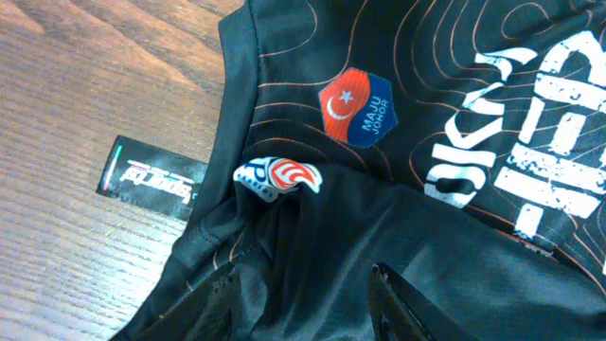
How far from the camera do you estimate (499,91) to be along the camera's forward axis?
0.16 m

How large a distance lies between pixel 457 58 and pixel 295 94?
88mm

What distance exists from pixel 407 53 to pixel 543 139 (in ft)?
0.28

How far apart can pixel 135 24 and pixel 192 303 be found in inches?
5.51

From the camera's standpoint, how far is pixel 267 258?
0.437 feet

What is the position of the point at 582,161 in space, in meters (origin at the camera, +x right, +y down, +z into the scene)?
(0.150, -0.005, 0.165)

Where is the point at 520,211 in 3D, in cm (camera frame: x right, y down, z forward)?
(11.5, 2.2, 16.3)

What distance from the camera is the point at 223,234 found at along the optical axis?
142mm

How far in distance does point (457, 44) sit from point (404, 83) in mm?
37

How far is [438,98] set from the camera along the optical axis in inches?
6.28

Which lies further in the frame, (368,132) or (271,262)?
(368,132)

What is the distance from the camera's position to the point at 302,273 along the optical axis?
127 mm

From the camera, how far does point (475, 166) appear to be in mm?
162

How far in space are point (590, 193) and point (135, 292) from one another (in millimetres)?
242

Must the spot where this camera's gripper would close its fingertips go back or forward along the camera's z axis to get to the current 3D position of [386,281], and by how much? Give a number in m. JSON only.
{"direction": "back", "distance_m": 0.017}

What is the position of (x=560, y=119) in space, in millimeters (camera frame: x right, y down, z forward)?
(136, -27, 163)

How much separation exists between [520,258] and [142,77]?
0.20 meters

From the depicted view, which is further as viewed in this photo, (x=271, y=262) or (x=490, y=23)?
(x=490, y=23)

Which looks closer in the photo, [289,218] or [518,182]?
[289,218]

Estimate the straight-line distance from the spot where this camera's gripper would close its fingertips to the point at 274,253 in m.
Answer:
0.04

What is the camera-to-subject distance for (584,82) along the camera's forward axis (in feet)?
0.53

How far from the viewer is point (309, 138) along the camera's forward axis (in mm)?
155

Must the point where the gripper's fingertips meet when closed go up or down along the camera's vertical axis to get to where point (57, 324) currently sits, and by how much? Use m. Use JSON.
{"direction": "down", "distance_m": 0.039}

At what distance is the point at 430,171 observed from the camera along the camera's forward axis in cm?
16.0

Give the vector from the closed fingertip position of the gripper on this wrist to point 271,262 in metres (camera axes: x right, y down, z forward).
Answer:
(-0.014, 0.006, 0.037)
